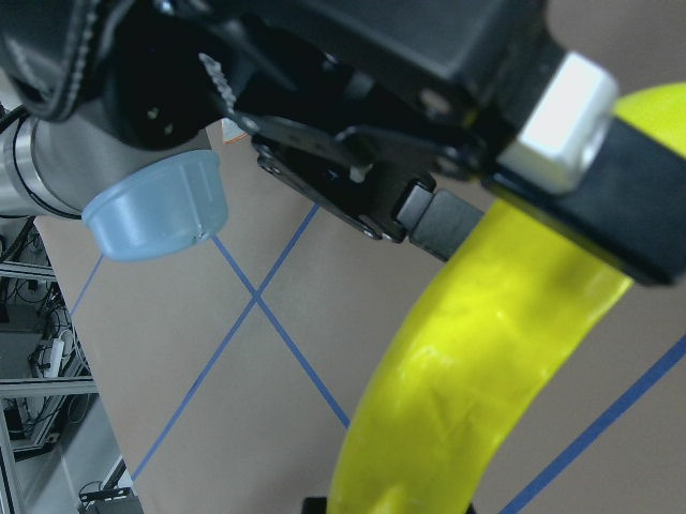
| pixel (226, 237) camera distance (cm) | 75.5 |
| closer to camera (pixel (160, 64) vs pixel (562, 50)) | pixel (562, 50) |
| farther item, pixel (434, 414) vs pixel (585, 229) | pixel (434, 414) |
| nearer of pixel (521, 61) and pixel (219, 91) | pixel (521, 61) |
